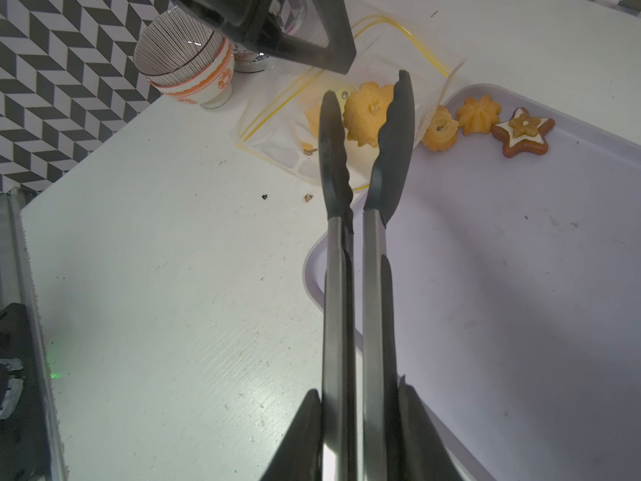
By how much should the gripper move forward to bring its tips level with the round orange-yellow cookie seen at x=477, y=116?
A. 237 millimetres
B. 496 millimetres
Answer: A
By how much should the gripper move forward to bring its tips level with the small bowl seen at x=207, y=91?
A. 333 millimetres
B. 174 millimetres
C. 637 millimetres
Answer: A
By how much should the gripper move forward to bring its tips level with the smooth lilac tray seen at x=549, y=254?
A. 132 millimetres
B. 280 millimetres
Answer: A
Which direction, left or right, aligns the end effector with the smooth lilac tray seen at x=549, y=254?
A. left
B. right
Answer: B
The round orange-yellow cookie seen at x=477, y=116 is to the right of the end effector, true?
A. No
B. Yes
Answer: B
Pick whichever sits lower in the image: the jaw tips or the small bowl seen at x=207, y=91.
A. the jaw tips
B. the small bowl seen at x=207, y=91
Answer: A
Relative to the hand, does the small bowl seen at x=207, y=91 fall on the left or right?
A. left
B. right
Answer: A
